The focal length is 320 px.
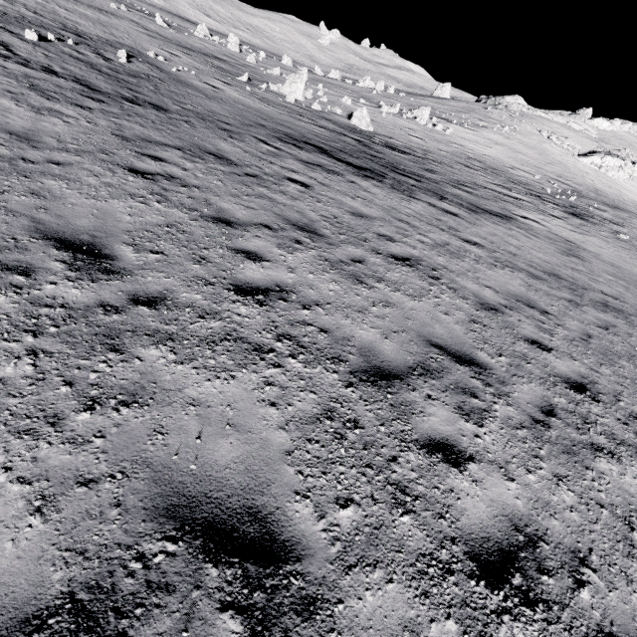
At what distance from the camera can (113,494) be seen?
92.3 inches

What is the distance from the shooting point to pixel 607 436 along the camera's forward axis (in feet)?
15.6

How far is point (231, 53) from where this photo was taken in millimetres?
33500

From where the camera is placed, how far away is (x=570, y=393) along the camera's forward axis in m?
5.34

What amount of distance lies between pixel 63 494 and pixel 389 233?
805 cm

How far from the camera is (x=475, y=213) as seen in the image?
1397cm

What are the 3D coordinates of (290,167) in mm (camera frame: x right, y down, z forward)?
(-905, -4808, 10156)

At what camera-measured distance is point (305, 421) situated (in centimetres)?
332

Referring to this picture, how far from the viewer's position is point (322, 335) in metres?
4.44

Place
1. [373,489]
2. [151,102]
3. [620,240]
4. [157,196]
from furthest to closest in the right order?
[620,240], [151,102], [157,196], [373,489]

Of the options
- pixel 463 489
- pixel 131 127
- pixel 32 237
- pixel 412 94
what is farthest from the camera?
pixel 412 94

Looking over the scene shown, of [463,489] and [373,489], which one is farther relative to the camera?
[463,489]

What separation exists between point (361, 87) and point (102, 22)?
3556 centimetres

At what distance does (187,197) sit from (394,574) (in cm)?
667

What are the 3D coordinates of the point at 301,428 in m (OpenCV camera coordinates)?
(-0.18, 1.12, 3.24)

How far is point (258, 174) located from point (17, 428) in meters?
7.89

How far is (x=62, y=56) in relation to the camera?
11.6 m

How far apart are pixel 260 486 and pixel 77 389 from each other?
1.83 meters

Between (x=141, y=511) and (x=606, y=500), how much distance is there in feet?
16.5

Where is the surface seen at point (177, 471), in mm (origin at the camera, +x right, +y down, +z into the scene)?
(-1145, 1242, 2590)

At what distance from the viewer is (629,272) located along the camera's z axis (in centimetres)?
1522

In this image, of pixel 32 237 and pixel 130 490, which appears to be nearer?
pixel 130 490
